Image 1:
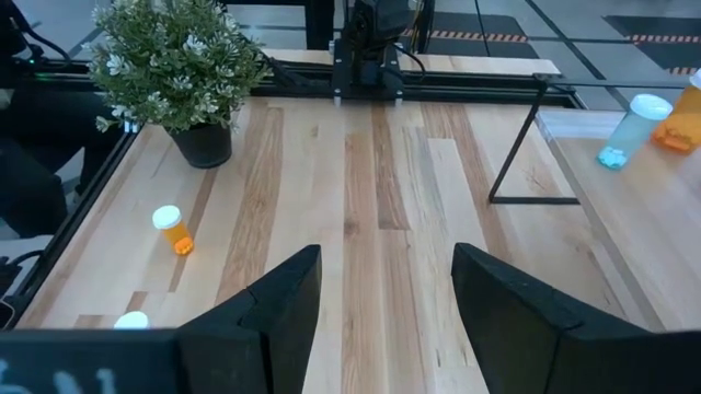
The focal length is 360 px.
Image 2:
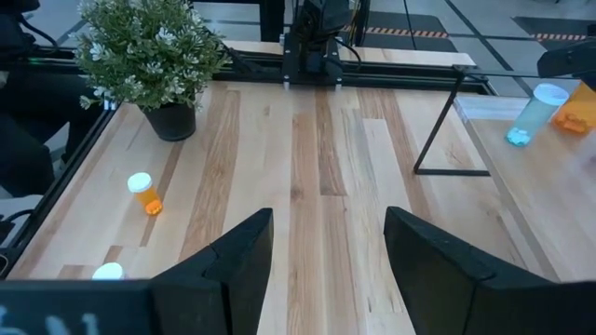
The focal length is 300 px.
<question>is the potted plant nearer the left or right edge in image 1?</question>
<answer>left</answer>
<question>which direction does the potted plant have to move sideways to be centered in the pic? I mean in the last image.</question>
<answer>right</answer>
